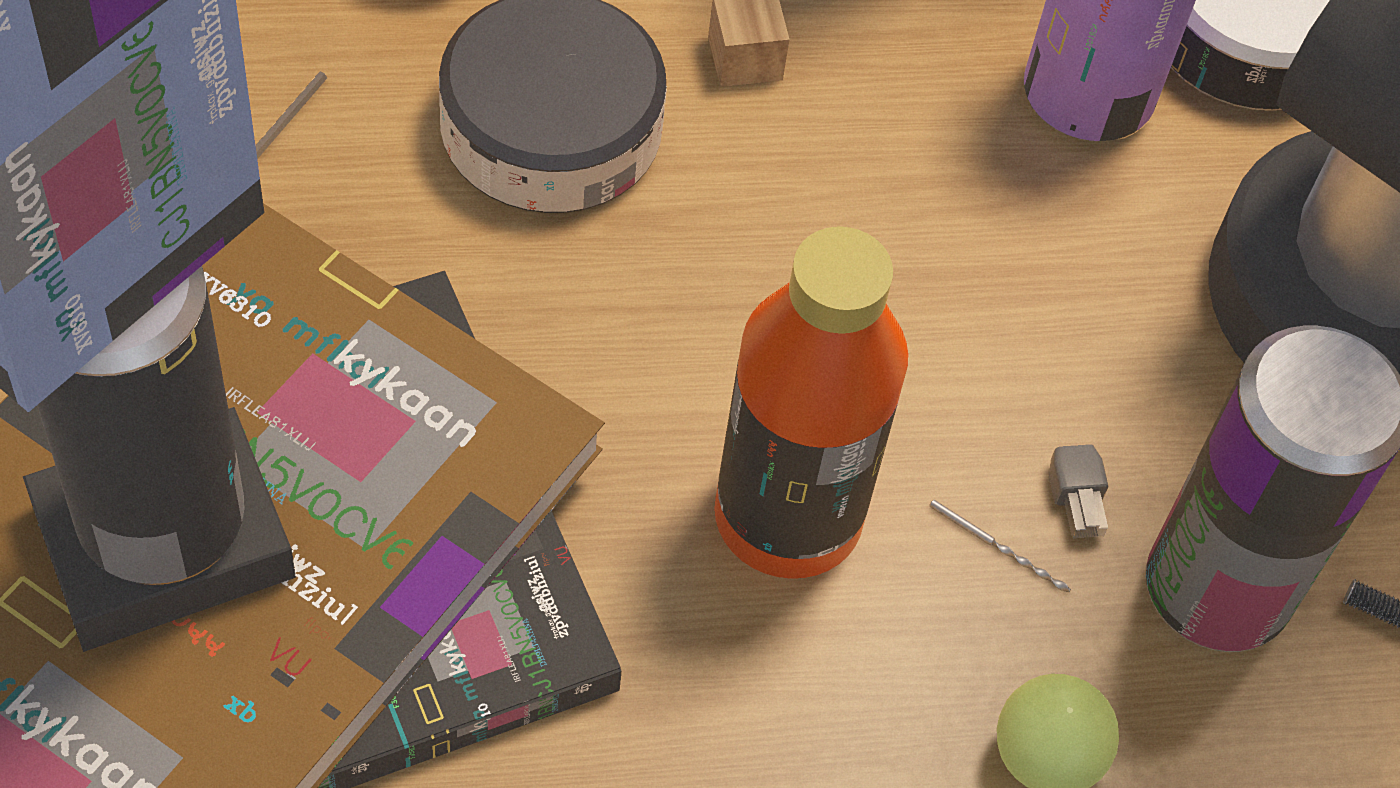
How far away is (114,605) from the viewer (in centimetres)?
76.5

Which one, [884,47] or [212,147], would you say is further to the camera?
[884,47]

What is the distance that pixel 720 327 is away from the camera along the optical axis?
90.3 cm

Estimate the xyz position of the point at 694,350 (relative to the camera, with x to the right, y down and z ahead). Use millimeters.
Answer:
(-2, -16, 897)

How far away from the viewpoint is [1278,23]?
3.125ft

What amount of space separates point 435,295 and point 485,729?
0.165 m

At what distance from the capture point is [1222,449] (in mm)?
769

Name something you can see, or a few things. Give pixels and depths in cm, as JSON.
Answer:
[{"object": "cube", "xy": [748, 41], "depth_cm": 94.1}, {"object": "bottle", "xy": [812, 409], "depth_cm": 75.8}]

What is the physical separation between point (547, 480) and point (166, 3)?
28.1 cm

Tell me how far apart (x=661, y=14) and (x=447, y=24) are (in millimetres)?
85

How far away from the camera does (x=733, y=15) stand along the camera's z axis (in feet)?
3.108

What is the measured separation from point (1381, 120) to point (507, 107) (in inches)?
12.27

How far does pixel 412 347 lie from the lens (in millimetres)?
847

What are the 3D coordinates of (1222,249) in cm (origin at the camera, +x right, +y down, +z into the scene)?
(19.3, -5.3, 90.8)

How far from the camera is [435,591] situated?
799 millimetres

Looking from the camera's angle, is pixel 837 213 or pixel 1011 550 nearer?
pixel 1011 550

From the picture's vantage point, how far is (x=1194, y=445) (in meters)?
0.892

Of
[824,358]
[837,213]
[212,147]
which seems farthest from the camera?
[837,213]
